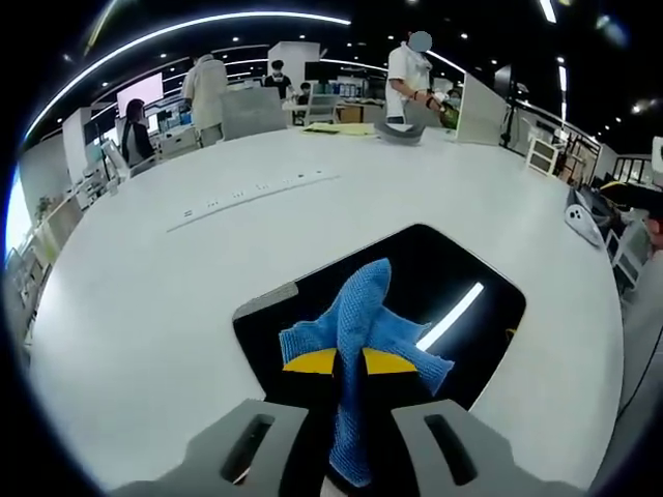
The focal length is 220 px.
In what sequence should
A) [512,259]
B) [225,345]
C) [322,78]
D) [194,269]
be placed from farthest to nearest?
[322,78], [512,259], [194,269], [225,345]

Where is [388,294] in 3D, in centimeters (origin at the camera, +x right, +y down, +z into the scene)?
(3.6, 3.2, 16.8)

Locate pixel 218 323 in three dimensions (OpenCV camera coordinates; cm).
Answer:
(-9.7, 5.5, 14.5)

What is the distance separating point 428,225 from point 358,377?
0.21m

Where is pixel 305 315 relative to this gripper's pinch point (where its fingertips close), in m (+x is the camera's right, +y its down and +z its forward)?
(-0.025, -0.006, 0.027)

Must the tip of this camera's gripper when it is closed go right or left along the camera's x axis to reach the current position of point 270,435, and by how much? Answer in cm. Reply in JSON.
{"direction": "left", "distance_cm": 1.8}

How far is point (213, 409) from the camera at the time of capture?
9.5 centimetres

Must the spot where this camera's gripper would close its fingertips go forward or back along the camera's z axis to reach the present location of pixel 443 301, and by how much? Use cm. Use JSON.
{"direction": "forward", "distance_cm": 3.8}

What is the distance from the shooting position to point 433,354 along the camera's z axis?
0.13 metres

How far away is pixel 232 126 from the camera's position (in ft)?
3.60

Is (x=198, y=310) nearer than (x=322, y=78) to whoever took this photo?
Yes

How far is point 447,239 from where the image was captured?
0.23 m

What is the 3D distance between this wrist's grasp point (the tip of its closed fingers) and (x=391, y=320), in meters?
0.04

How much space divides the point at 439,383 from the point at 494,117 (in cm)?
149.9

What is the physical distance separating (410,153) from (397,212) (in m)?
0.35

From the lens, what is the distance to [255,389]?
0.11 metres

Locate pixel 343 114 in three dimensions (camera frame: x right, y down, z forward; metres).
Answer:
(0.008, -2.963, 3.992)

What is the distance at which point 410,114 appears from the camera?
1188 millimetres

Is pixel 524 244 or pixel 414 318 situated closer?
pixel 414 318

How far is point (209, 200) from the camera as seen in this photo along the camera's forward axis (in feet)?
0.98

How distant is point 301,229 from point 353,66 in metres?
6.47

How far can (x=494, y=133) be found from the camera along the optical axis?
3.292ft

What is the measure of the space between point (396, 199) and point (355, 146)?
0.33 m

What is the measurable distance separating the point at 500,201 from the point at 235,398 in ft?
1.61

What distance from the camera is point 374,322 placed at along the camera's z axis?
134 millimetres

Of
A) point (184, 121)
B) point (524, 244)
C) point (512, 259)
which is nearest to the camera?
point (512, 259)

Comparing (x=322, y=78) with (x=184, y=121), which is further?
(x=184, y=121)
